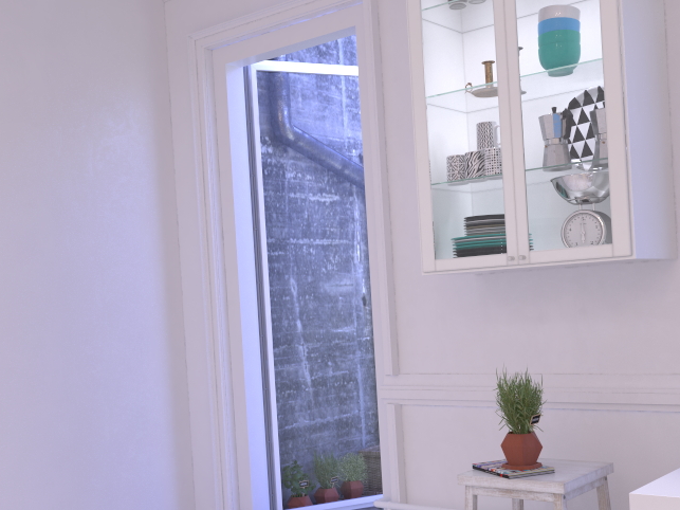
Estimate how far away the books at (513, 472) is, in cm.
325.0
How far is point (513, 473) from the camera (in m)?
3.25
